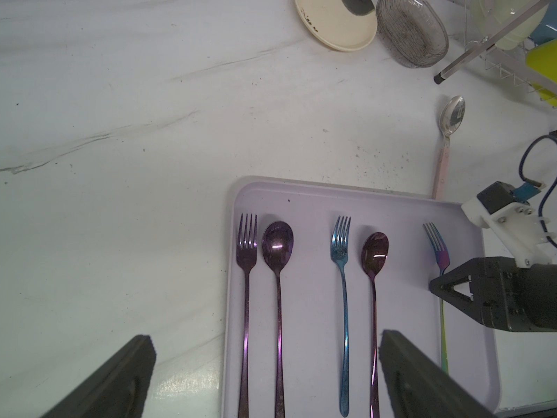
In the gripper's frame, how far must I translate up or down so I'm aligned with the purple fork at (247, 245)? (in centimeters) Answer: Go 6.8 centimeters down.
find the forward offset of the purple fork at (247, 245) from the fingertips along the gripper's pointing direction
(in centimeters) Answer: Around 15.7 centimeters to go.
